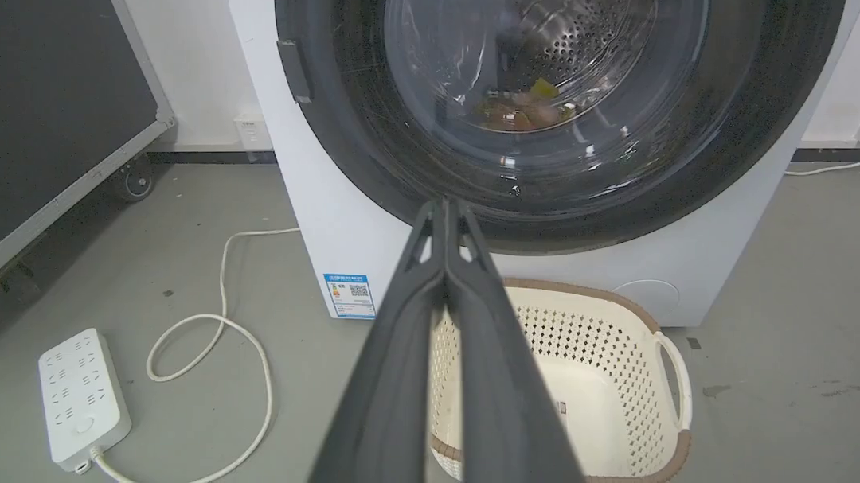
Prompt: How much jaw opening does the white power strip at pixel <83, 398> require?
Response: Somewhere near 11.5 cm.

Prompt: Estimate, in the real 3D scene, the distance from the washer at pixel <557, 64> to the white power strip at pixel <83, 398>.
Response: About 84.2 cm.

